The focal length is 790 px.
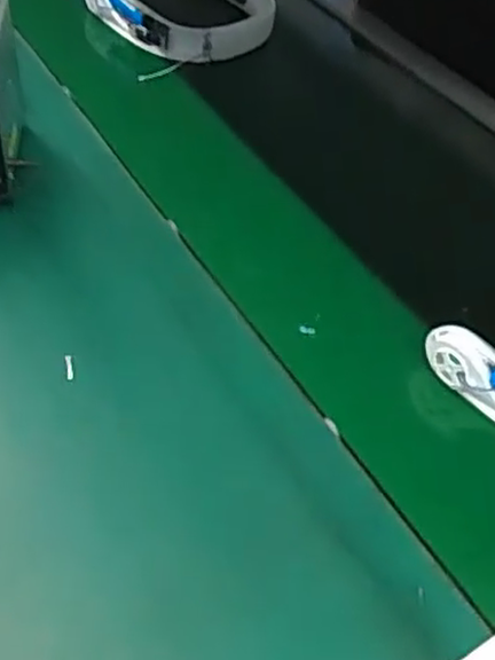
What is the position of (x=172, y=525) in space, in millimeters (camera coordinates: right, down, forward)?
(-50, 129, 542)

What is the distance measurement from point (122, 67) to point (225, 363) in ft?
1.79

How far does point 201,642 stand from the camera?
500 mm

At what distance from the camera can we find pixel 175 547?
0.54 metres

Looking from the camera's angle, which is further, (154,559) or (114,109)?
(114,109)

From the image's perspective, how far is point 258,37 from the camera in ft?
3.08

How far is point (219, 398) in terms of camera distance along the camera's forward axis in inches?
23.59

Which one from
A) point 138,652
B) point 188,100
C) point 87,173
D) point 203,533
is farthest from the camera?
point 188,100

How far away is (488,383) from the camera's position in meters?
0.61

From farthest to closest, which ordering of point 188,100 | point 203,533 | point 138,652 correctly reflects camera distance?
point 188,100 > point 203,533 > point 138,652

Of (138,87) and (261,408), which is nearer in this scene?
(261,408)

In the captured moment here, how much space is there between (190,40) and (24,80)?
8.55 inches

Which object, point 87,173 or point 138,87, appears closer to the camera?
point 87,173

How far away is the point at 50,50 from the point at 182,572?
779 mm

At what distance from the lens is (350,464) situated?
22.39 inches

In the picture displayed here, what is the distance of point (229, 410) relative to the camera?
59.4cm

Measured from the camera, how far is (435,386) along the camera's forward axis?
65.0 centimetres

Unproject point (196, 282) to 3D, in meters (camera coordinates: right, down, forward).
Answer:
(-0.043, -0.040, 0.662)

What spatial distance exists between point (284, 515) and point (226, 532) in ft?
0.14

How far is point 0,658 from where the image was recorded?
473mm

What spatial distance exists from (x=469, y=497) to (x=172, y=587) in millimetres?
261

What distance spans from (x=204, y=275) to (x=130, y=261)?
65mm

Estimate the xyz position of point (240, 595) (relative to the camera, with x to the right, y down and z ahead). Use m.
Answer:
(-0.005, 0.166, 0.519)
